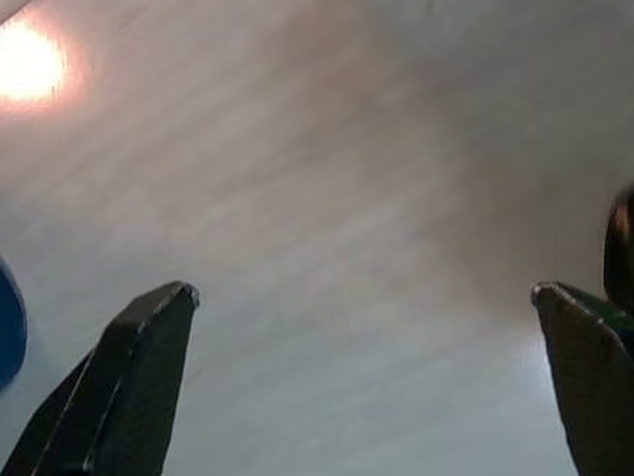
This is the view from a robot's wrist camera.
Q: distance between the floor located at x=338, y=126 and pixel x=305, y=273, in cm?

15.3

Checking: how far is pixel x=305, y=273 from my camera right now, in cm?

60.7

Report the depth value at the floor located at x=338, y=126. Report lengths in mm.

578

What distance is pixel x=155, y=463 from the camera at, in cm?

9.0

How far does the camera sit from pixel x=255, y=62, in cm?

59.1

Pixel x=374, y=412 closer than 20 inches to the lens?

Nope.

